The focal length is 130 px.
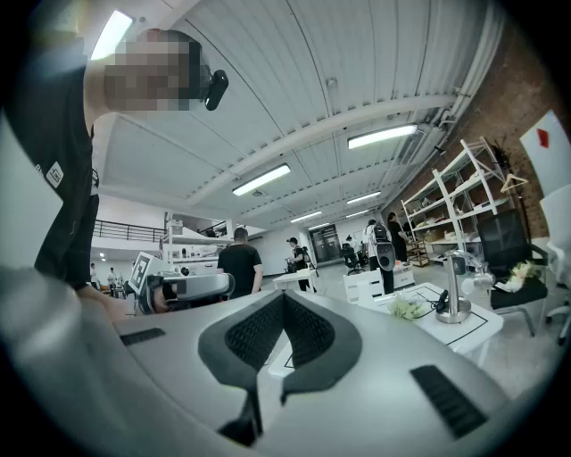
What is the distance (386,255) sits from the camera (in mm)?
1805

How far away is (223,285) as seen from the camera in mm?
166

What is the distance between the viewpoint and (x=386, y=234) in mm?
1979

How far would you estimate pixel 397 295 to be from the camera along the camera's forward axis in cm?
44.4

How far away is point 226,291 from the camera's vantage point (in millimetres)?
165

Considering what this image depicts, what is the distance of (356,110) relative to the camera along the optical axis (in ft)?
4.728
